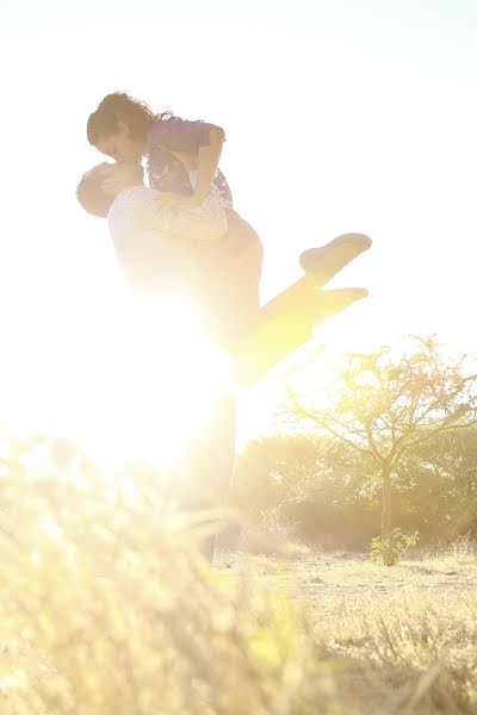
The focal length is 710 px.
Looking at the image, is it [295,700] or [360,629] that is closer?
[295,700]

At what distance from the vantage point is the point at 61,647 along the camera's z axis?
1156mm

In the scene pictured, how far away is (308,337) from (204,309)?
0.68 metres

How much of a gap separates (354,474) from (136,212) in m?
18.3

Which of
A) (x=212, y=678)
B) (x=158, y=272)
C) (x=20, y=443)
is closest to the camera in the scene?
(x=212, y=678)

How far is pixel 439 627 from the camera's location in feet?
6.54

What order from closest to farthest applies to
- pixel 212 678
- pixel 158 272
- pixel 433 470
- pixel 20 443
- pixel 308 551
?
pixel 212 678 < pixel 20 443 < pixel 158 272 < pixel 308 551 < pixel 433 470

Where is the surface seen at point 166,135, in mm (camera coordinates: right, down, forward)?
(-298, -919, 2924)

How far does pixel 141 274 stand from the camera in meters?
2.83

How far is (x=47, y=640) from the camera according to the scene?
3.79 feet

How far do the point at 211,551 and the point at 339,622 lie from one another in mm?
471

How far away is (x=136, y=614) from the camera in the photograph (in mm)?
1151

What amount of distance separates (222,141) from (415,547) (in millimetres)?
17822

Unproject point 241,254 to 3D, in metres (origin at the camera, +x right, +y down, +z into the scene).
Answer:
(0.01, -0.43, 2.95)

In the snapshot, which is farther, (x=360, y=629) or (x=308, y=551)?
(x=308, y=551)

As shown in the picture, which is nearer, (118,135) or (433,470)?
(118,135)

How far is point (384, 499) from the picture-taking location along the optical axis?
41.8 ft

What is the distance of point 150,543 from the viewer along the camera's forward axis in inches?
45.4

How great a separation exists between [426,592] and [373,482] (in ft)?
50.4

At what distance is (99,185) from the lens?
10.8ft

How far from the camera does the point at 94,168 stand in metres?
3.25

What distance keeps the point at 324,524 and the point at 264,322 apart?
17977mm

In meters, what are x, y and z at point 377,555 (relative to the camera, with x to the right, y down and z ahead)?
(2.52, 3.61, 12.86)
